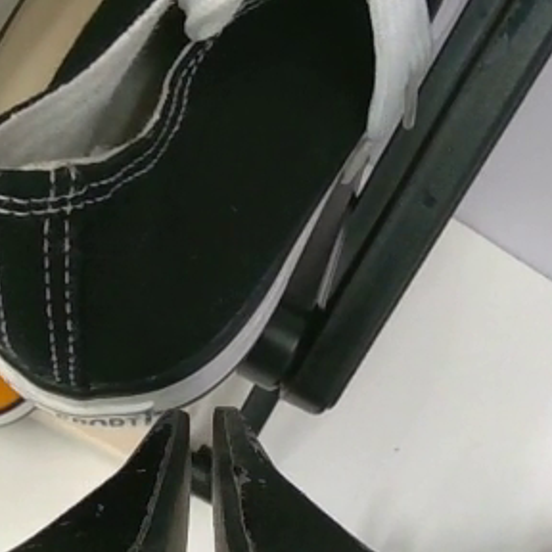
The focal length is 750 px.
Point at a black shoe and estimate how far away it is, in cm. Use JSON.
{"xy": [144, 200], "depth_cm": 12.5}
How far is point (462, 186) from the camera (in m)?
0.17
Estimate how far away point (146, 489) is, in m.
0.10
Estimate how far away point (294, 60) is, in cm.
14.9
